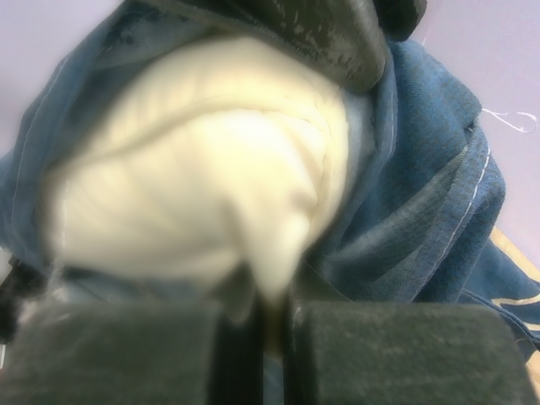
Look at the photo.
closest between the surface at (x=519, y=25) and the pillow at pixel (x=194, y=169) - The pillow at pixel (x=194, y=169)
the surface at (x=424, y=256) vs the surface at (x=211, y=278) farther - The surface at (x=211, y=278)
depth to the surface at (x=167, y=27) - 9.5 cm
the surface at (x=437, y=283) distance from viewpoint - 10.2 cm
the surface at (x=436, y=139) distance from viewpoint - 9.4 cm
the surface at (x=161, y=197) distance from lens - 10.6 cm
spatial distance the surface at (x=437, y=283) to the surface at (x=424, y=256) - 1.6 cm
